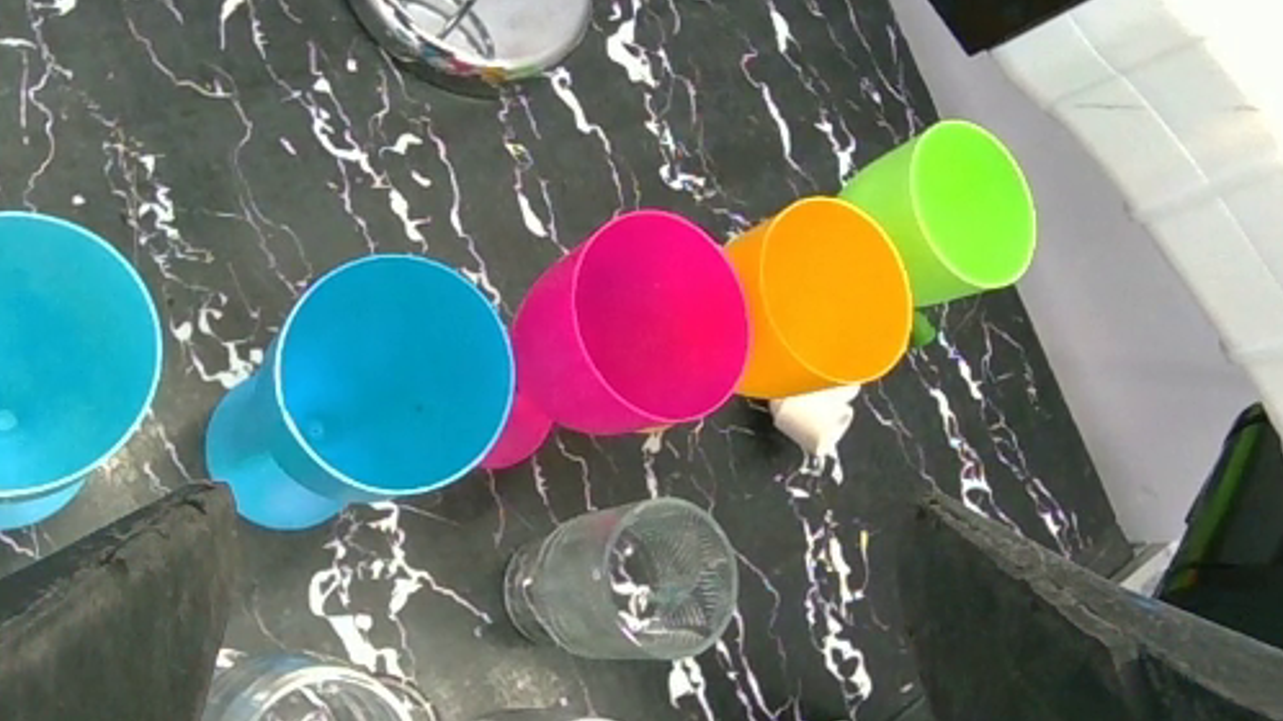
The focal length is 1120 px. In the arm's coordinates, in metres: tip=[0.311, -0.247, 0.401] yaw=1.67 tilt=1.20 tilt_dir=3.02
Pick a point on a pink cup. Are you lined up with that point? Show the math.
Pink cup: pixel (635, 320)
Spot straight below the gripper: (134, 624)
Offset right in the image: about 0.180 m
Offset up in the image: about 0.132 m
Image right, in the arm's axes = (cos(yaw), sin(yaw)) = (cos(1.67), sin(1.67)) = (-0.099, 0.995)
Image up, in the arm's axes = (-sin(yaw), cos(yaw)) = (-0.995, -0.099)
Move = offset right * image right + offset up * image up = 0.180 * (-0.099, 0.995) + 0.132 * (-0.995, -0.099) = (-0.149, 0.166) m
New position = tip + move = (0.311, -0.247) + (-0.149, 0.166) = (0.162, -0.081) m
Length of the move = sqrt((-0.149)^2 + 0.166^2) = 0.223 m
Lined up (within 0.02 m)? 0.223 >= 0.02, so no
